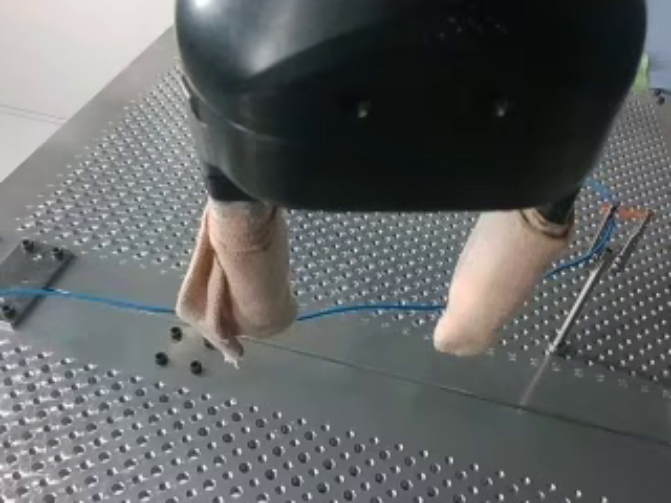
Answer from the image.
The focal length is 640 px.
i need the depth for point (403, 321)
Around 0.601 metres

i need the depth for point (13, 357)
Around 0.520 metres

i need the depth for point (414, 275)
Around 0.652 metres

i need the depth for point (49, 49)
Around 1.808 metres

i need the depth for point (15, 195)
Around 0.670 metres

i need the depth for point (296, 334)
Around 0.572 metres

